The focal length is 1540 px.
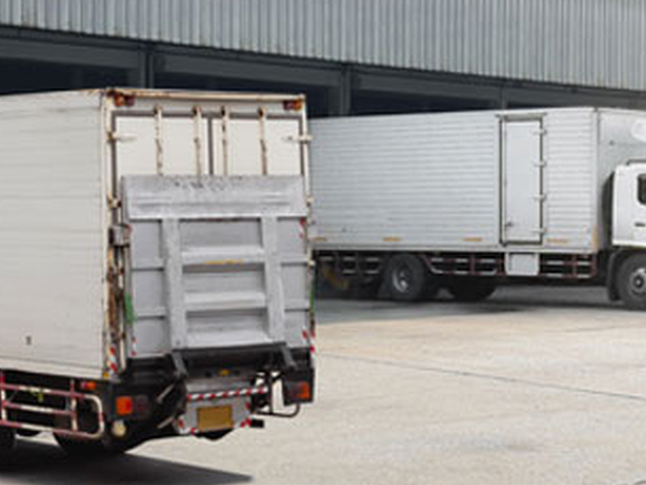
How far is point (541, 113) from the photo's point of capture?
2853cm

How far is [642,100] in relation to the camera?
4456 cm

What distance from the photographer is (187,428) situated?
33.5ft

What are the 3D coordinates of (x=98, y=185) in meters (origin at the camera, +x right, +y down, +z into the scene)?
(-1.45, -0.37, 9.95)

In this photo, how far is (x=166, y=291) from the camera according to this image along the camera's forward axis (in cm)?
1016

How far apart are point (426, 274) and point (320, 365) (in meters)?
12.5

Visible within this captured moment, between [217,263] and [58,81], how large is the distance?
34.0 meters

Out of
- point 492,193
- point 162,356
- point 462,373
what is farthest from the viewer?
point 492,193

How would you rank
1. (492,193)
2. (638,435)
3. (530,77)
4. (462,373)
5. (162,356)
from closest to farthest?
(162,356), (638,435), (462,373), (492,193), (530,77)

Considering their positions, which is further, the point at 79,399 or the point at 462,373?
the point at 462,373

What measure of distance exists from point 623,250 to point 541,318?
3.16 metres

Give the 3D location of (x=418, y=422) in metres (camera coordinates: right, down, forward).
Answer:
(0.81, 1.52, 13.14)

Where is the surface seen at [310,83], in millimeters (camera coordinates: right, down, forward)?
(-306, -3837, 36991)

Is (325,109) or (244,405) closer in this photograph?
(244,405)

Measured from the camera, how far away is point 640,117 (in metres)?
28.3

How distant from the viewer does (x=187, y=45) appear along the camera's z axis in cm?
3123

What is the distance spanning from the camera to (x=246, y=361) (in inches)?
417

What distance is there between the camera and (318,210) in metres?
32.0

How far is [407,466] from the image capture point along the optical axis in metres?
10.9

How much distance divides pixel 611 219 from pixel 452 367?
11.1m

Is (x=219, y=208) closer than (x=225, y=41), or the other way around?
(x=219, y=208)

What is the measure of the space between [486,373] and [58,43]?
1652 cm

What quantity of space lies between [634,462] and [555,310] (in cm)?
1735
